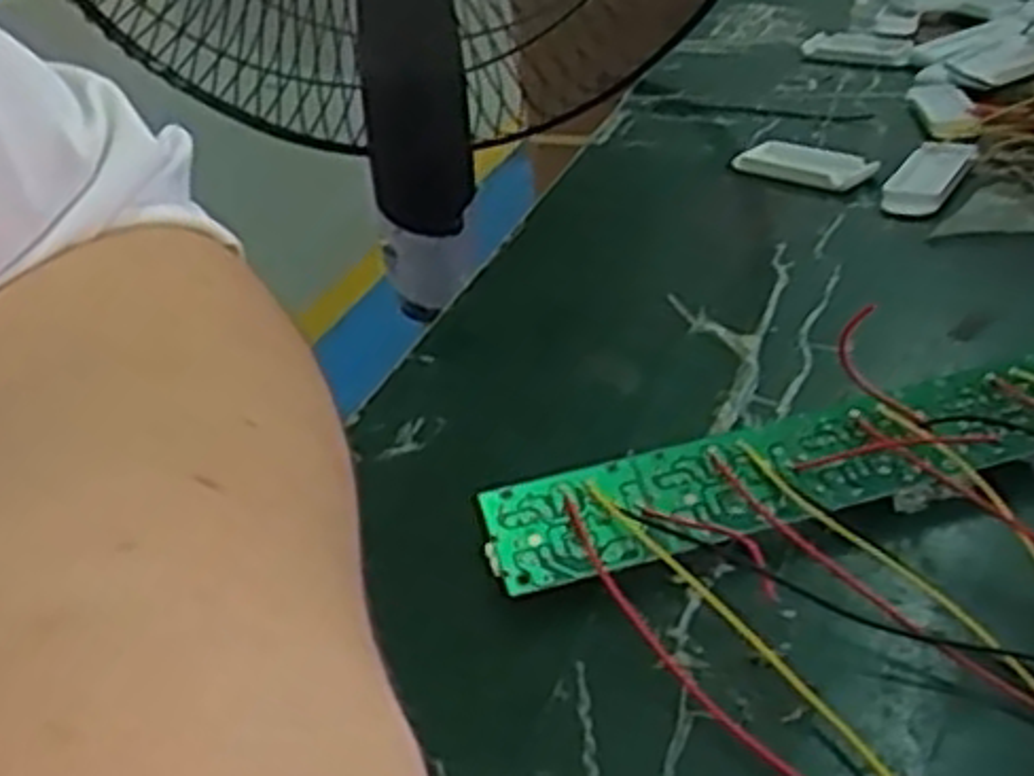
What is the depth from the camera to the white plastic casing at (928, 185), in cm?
46.3
